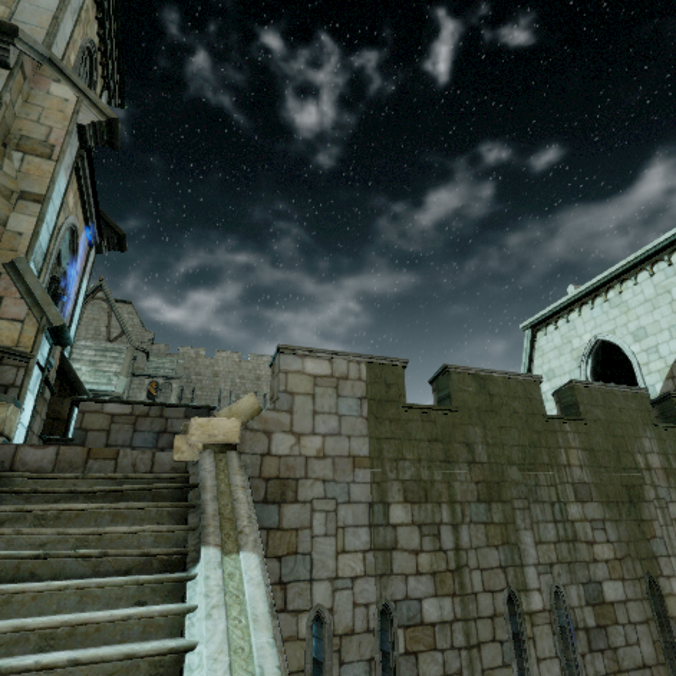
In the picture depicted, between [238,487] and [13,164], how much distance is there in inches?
291

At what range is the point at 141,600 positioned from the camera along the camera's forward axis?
4.24m

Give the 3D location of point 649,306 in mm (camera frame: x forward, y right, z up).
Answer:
(12645, 9054, 921)

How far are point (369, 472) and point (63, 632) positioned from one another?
14.4 ft

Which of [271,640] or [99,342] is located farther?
[99,342]

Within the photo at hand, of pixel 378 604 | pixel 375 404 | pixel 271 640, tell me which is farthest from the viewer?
pixel 375 404

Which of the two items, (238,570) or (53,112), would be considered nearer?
(238,570)

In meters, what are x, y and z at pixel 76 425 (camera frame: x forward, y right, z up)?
(9.40, -5.03, -1.69)

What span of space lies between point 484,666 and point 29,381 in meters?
8.04

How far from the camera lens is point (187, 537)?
507cm

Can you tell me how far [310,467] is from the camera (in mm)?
7010

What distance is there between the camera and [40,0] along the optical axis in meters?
10.4

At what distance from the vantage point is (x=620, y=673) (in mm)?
7356

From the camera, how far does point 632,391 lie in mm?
10152

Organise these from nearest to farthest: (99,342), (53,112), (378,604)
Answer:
(378,604)
(53,112)
(99,342)

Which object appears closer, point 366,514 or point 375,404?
point 366,514

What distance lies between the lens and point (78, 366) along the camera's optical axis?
35913mm

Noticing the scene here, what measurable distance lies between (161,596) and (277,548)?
2.33 metres

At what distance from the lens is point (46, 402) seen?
348 inches

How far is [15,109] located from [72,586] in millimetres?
8878

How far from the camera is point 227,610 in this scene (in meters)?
3.96

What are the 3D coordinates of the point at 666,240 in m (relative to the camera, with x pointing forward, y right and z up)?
(12.08, 9.19, 2.73)

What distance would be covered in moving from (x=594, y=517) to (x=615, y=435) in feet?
6.46
